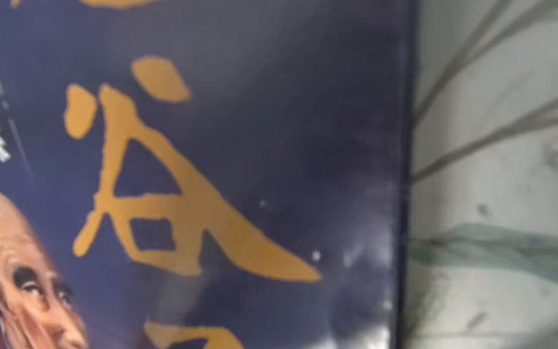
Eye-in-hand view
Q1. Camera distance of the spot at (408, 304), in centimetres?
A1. 7.8 centimetres

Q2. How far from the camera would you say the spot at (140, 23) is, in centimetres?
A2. 7.3 centimetres

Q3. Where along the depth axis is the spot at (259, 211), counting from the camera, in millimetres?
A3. 78 millimetres

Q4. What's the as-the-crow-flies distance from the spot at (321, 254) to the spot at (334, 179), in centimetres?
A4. 1.3 centimetres

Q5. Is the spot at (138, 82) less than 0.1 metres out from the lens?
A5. yes

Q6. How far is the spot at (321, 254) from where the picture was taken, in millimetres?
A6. 76 millimetres

